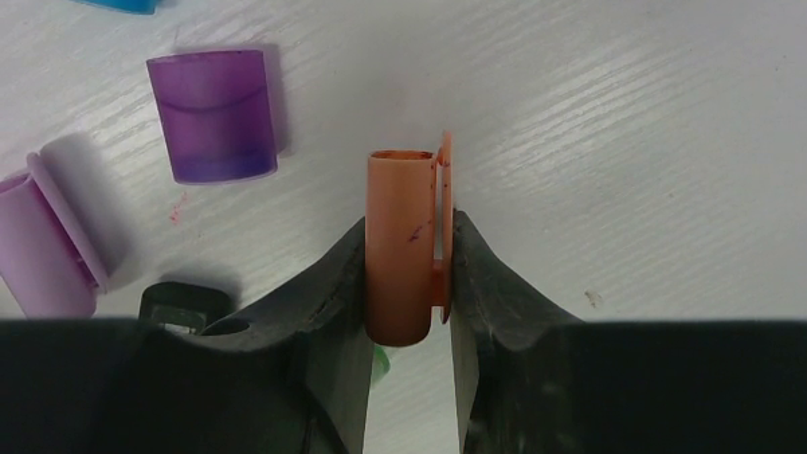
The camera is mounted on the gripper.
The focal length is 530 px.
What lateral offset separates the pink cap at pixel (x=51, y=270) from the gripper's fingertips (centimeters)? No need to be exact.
left: 9
